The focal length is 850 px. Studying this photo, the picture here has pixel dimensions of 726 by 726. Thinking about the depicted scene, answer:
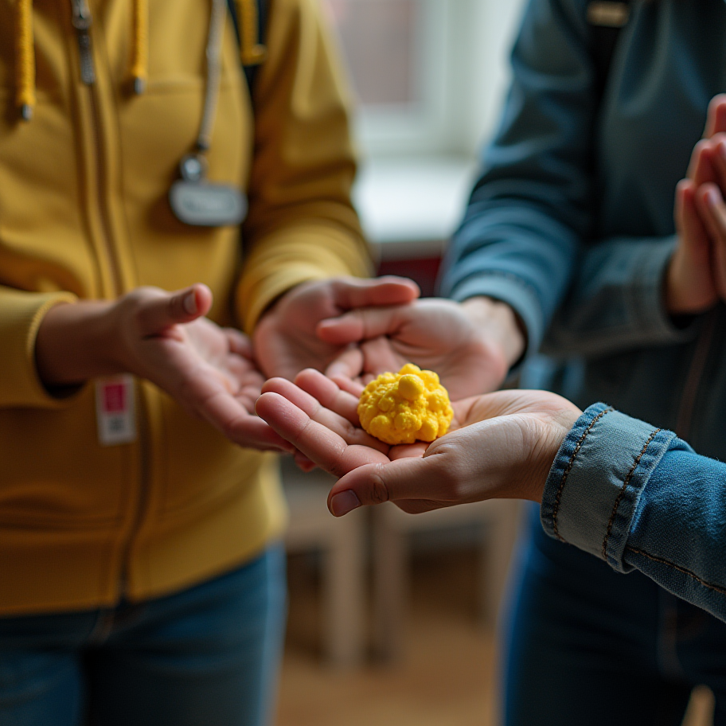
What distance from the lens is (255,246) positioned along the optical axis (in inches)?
43.1

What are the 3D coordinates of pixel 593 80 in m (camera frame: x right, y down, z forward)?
(0.29, -0.35, 1.06)

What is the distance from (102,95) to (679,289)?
67 cm

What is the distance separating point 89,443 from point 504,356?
0.48 meters

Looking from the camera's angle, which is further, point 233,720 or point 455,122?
point 455,122

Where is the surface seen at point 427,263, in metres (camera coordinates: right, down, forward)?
(0.17, -0.27, 2.27)

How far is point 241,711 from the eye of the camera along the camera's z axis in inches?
40.7

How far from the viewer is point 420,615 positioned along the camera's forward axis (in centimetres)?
256

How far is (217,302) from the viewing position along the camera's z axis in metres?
1.05

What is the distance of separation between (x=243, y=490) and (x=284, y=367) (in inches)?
7.2

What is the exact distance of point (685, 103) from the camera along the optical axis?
977 millimetres

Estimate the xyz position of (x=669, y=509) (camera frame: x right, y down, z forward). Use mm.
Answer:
(243, 116, 669)

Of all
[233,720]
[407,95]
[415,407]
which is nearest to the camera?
[415,407]

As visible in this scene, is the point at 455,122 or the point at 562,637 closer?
the point at 562,637

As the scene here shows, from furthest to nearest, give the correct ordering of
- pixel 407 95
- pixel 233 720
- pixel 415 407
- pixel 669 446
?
pixel 407 95
pixel 233 720
pixel 415 407
pixel 669 446

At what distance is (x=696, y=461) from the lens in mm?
691

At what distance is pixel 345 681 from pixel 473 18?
2.13 m

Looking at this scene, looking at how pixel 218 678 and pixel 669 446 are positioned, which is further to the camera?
pixel 218 678

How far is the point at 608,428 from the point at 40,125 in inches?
25.6

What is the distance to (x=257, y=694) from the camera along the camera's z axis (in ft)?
3.47

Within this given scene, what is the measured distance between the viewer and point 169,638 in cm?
97

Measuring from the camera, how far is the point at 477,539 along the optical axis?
2906mm

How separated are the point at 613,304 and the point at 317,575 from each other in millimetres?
1891
